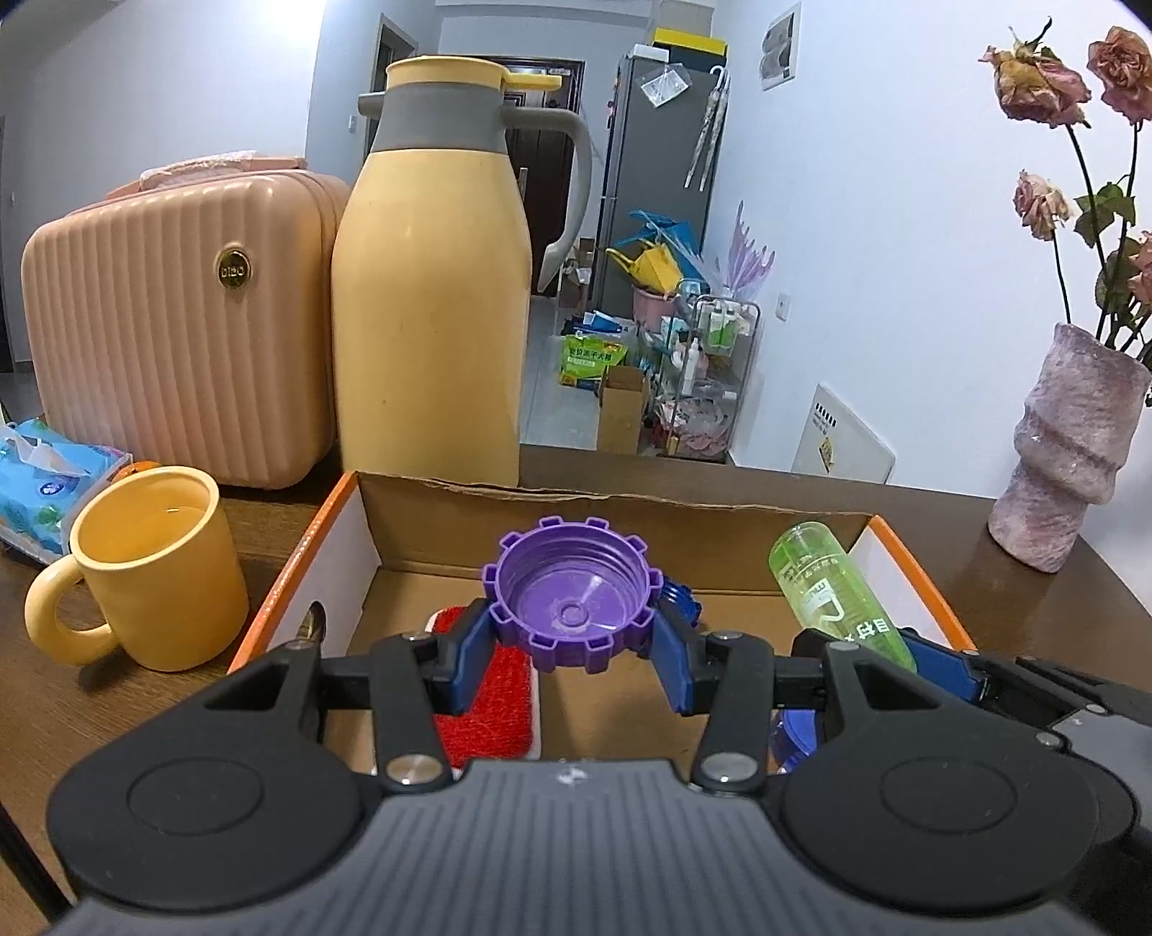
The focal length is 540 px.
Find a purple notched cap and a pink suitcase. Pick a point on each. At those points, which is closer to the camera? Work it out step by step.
Purple notched cap: at (573, 595), depth ~ 16.2 cm
Pink suitcase: at (181, 325), depth ~ 28.2 cm
Comparison: 16.2 < 28.2
Closer to the camera: purple notched cap
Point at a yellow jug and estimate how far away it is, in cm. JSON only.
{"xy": [440, 289], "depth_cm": 29.8}
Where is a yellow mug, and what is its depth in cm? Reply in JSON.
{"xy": [155, 569], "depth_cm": 19.2}
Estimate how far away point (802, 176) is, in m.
1.438
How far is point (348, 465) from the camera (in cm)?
36.0
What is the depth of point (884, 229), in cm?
102.2
